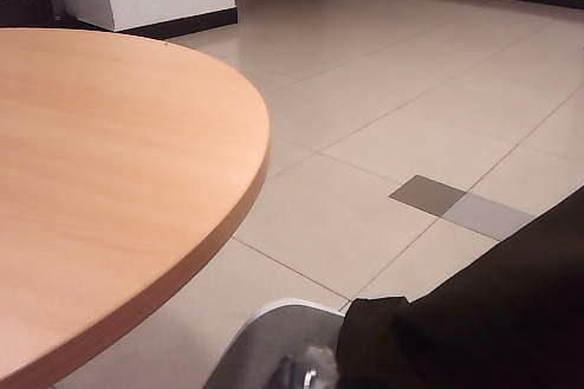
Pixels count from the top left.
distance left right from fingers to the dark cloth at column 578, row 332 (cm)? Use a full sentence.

The off-center distance of the dark cloth at column 578, row 332 from the gripper centerline is 18.0 cm right.

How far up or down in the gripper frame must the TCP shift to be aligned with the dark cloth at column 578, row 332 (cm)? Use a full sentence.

In gripper coordinates, the vertical correction needed to align with the dark cloth at column 578, row 332 is 24.8 cm down.

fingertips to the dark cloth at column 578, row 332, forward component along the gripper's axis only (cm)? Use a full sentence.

Projected onto the approach axis, the distance from the fingertips to the dark cloth at column 578, row 332 comes to 22.0 cm.

